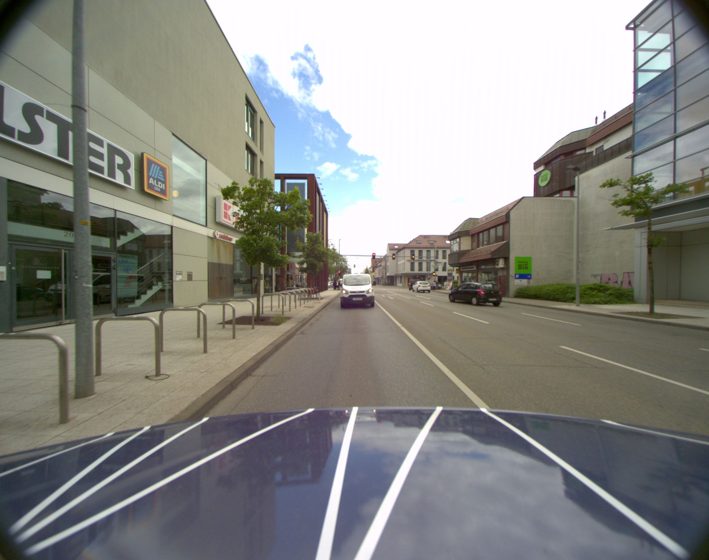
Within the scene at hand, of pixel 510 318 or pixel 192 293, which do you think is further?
pixel 192 293

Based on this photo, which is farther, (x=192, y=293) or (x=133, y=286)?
(x=133, y=286)

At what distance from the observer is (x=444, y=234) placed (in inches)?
2738

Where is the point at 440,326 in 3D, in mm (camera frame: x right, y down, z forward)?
(2826, 1440, 8287)

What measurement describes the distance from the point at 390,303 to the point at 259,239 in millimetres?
9953

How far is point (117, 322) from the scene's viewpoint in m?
8.45

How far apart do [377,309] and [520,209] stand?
18017 mm

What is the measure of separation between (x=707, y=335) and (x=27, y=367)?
16248 mm

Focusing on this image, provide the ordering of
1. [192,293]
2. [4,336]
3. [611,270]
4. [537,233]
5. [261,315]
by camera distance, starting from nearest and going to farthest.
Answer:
[4,336] → [261,315] → [192,293] → [611,270] → [537,233]

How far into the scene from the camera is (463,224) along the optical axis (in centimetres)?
3076

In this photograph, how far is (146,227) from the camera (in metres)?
10.3

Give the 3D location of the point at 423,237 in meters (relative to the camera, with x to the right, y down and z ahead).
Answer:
(18.77, -12.54, 68.99)

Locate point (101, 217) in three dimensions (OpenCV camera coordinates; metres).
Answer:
(-8.37, -2.13, 8.19)

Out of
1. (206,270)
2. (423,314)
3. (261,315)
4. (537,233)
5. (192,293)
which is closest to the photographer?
(261,315)

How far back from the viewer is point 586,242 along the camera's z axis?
2133 cm

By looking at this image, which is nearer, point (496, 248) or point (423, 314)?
point (423, 314)

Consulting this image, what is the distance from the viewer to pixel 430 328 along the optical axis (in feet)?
26.2

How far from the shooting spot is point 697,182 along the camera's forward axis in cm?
1364

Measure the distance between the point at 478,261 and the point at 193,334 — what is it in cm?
2795

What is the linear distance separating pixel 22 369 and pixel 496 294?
55.8 ft

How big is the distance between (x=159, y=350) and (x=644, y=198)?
18811 mm

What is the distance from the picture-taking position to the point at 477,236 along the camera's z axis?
27717mm

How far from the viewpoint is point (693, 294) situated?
13622mm
